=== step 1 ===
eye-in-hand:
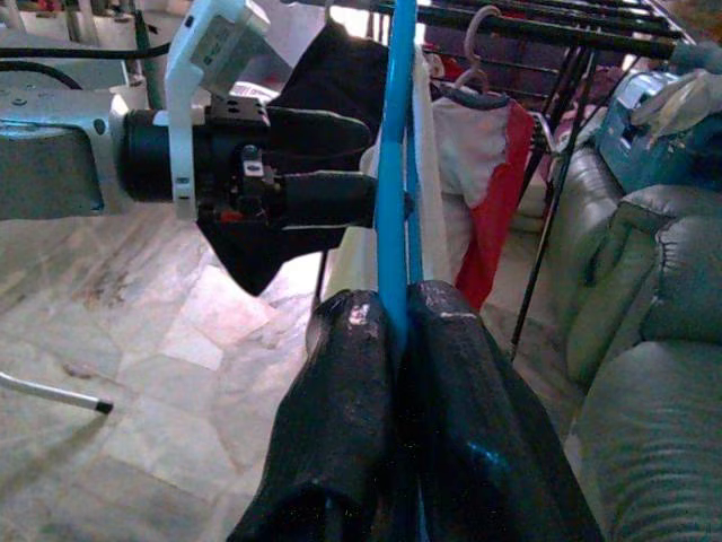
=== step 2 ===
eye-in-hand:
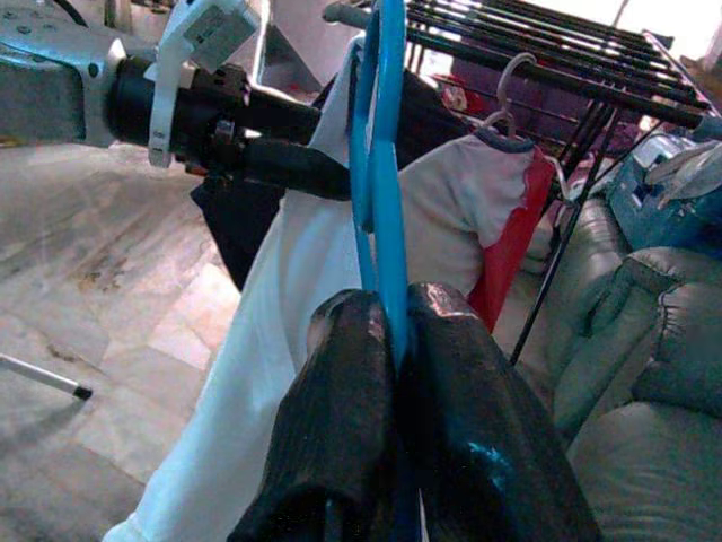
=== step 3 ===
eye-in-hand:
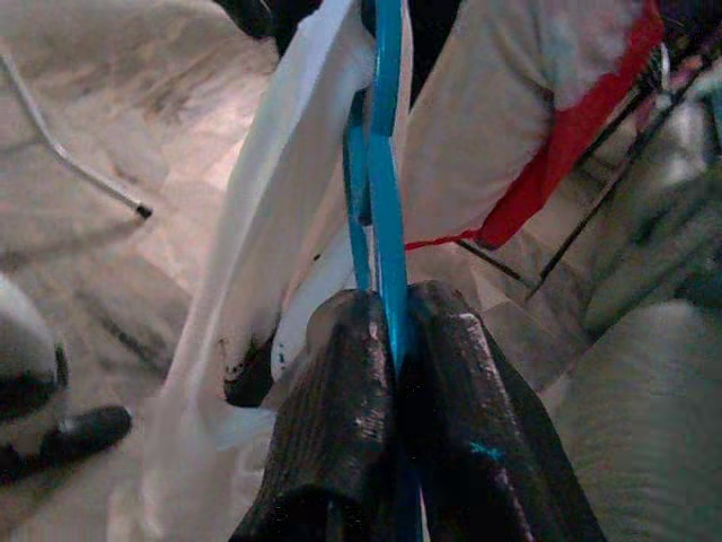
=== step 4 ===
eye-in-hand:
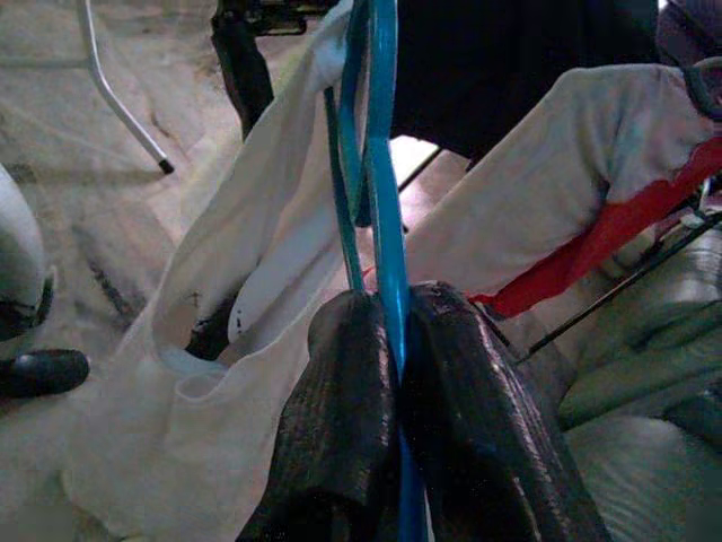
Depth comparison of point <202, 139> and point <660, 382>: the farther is point <202, 139>.
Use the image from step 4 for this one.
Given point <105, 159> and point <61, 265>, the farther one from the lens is point <105, 159>.
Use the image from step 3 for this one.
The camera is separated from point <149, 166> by 107 centimeters.
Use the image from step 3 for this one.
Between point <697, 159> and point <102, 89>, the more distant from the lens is point <102, 89>.
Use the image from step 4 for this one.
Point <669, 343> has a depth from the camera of 94 centimeters.
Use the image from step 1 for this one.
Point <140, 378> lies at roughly 100 centimeters from the camera.
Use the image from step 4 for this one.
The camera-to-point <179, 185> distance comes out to 95 centimeters.
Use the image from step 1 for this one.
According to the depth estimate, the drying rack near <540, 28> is 51 centimeters from the camera.
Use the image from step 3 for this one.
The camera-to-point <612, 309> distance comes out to 97 centimeters.
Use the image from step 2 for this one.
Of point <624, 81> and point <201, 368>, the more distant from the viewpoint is point <201, 368>.
